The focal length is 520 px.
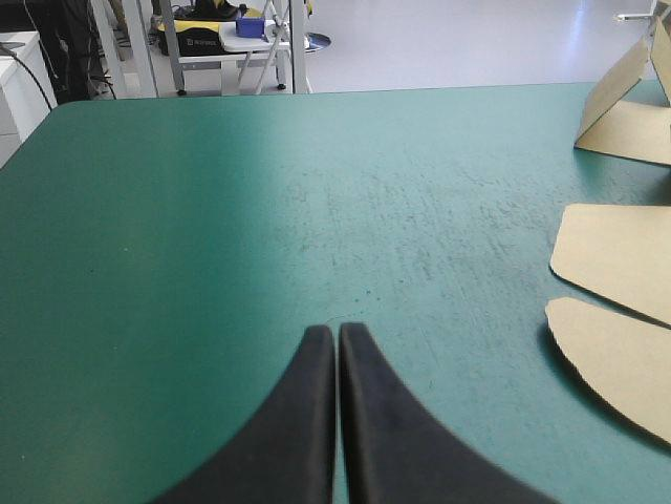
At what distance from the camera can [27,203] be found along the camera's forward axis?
1.713 ft

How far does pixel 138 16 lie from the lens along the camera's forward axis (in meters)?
1.483

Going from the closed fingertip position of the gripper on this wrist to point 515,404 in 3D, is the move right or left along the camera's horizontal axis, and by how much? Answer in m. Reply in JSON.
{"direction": "right", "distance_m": 0.114}

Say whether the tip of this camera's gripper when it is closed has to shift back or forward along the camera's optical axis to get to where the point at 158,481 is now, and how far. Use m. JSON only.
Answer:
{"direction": "forward", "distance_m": 0.169}

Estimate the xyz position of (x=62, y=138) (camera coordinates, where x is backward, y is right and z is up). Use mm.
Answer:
(-641, -329, 108)

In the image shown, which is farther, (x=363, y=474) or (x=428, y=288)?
(x=428, y=288)

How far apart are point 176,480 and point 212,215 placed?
10.29 inches

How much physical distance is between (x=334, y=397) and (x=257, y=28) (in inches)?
95.40

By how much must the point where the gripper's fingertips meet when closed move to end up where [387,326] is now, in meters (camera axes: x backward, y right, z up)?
(-0.262, 0.040, -0.042)

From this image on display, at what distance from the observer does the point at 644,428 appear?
0.313 metres

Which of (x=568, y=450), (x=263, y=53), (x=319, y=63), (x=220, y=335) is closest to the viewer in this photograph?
(x=568, y=450)

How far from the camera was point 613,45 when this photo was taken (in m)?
3.105

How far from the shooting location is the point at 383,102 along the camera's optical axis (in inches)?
28.92

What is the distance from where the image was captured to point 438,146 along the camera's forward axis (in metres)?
0.620

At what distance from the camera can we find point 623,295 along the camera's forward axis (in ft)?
1.339

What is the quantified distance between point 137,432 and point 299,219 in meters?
0.239

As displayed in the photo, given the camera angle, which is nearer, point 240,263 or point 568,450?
point 568,450

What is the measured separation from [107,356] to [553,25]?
146.33 inches

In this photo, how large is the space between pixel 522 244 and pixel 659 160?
25.1 centimetres

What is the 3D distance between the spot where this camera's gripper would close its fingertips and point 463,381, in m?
0.247

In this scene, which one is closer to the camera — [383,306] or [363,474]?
[363,474]

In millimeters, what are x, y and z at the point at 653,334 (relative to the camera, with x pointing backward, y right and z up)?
(-375, 230, -77)

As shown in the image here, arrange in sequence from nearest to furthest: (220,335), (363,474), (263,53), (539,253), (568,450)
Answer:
1. (363,474)
2. (568,450)
3. (220,335)
4. (539,253)
5. (263,53)

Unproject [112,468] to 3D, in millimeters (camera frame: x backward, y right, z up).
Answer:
(-295, -123, -137)

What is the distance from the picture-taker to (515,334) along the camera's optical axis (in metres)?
0.376

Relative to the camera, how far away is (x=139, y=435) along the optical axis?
31.2 centimetres

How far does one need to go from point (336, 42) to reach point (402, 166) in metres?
2.798
